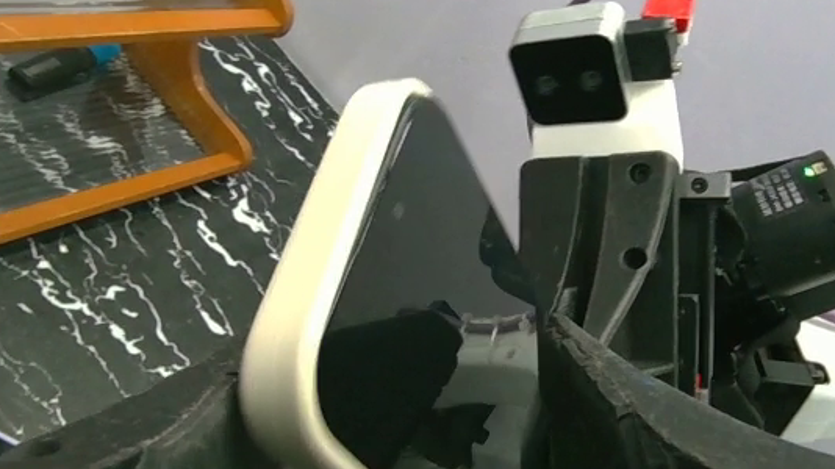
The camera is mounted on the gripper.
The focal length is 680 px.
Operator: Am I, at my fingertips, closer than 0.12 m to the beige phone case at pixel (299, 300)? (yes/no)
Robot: yes
